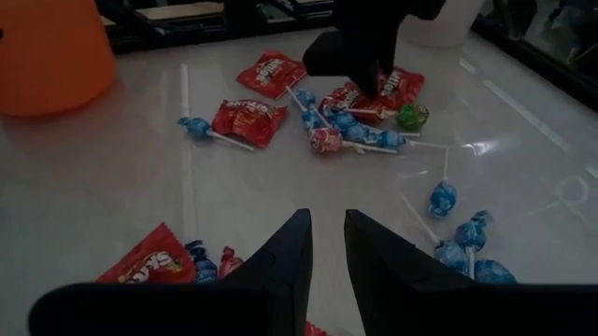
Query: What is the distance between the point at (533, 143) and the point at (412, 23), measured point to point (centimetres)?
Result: 25.1 centimetres
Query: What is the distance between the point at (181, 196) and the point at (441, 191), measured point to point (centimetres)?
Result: 22.7 centimetres
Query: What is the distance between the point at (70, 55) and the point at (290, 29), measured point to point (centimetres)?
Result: 30.9 centimetres
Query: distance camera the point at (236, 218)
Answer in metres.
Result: 0.259 metres
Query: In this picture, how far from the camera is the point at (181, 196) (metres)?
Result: 0.275 metres
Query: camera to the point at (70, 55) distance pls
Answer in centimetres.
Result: 31.8 centimetres
